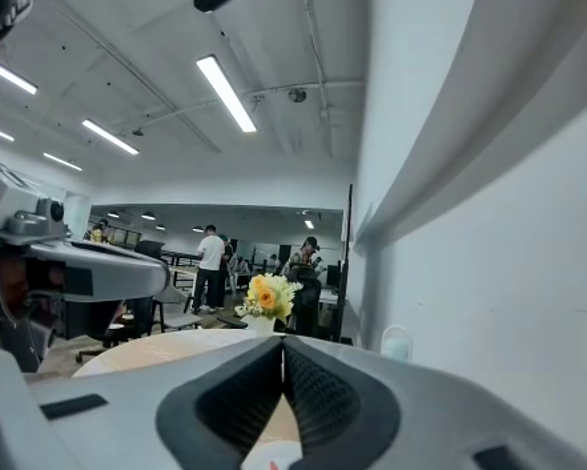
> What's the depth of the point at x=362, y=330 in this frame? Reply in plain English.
From where the picture was taken, the point at x=362, y=330 is about 217.3 centimetres away.
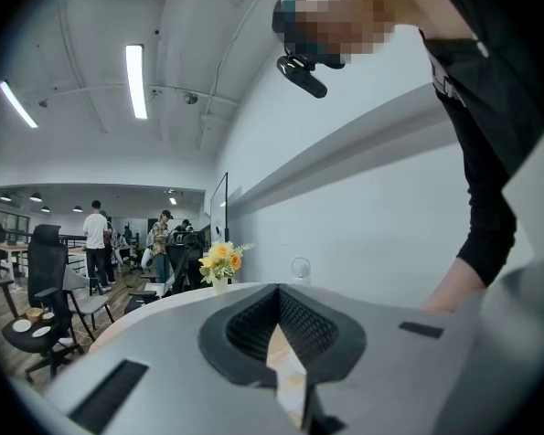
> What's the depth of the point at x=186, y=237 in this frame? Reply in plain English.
From where the picture was taken, the point at x=186, y=237 is about 119.1 centimetres away.
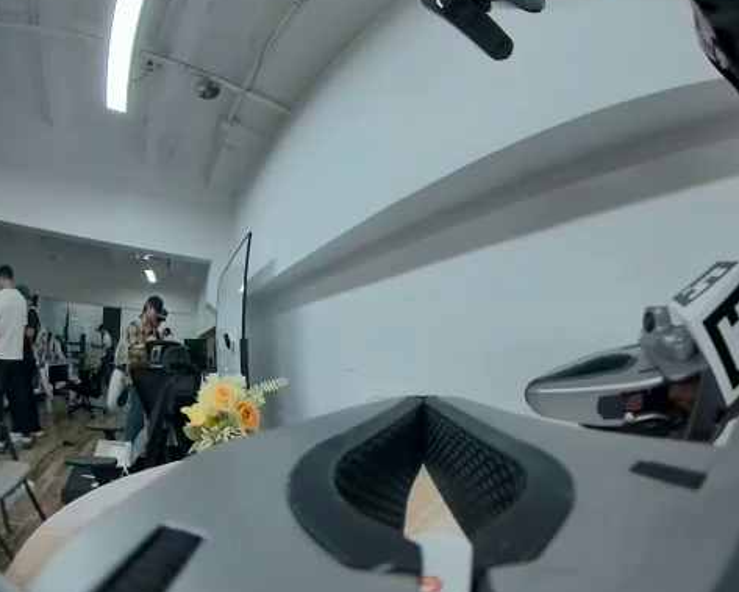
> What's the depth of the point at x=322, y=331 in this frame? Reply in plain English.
From where the picture was taken, the point at x=322, y=331 is about 117.6 centimetres away.
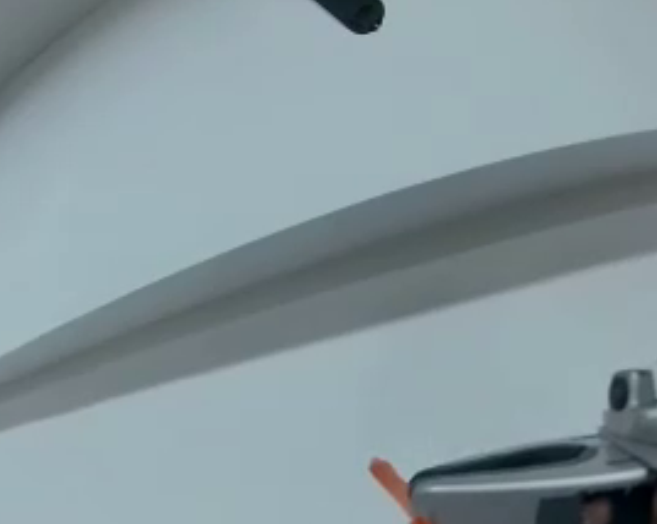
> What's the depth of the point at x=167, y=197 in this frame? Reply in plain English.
From where the picture was taken, the point at x=167, y=197 is about 73.7 centimetres away.
